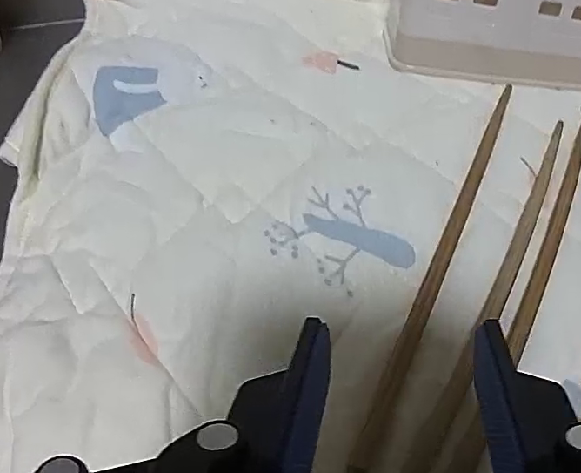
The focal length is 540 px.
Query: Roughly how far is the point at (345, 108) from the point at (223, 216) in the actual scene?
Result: Roughly 9.6 cm.
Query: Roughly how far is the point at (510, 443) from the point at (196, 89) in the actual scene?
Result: Roughly 24.8 cm.
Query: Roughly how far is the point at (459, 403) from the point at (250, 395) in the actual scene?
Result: Roughly 9.3 cm.
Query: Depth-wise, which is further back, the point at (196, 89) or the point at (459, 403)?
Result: The point at (196, 89).
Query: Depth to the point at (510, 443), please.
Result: Roughly 7.7 cm.
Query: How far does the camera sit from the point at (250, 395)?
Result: Roughly 9.8 cm.
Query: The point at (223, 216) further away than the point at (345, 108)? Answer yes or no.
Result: No.
